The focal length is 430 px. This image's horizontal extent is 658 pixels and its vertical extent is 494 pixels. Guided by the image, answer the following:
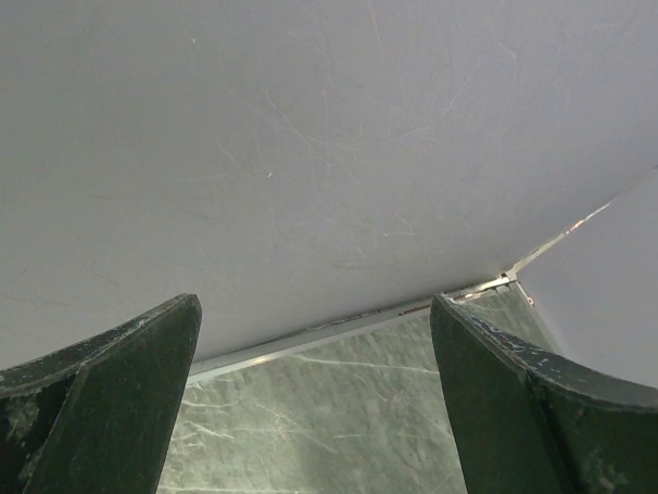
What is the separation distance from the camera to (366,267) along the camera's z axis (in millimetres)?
382

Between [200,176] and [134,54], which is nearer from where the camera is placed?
[134,54]

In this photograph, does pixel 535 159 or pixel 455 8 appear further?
pixel 535 159

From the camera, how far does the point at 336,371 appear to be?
1.501ft

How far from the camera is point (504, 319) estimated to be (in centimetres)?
58.9

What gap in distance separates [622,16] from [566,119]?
0.253ft

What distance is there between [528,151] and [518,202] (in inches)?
3.79

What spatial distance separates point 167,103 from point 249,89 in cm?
3.1

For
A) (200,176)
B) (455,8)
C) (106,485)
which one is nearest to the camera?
(106,485)

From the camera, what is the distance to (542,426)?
0.076 metres

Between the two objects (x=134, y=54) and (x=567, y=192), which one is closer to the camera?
(x=134, y=54)

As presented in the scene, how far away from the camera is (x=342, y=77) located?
6.95 inches

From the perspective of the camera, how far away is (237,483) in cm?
36.7

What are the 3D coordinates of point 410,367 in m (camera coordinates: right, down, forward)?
(0.096, 0.141, 0.493)

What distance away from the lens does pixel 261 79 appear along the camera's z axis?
0.532 ft

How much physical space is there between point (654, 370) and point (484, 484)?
1.831 ft

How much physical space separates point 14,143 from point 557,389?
176 mm

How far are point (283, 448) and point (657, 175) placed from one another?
501 mm

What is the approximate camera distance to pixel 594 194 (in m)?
0.468

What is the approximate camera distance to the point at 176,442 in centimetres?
36.8

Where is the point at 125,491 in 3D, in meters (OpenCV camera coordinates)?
(-0.045, 0.054, 0.093)

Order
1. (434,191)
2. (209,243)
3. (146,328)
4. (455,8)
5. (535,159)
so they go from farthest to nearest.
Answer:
(535,159) > (434,191) > (209,243) > (455,8) > (146,328)

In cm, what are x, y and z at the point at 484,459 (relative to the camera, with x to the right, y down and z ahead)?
(3.8, 5.2, 10.1)
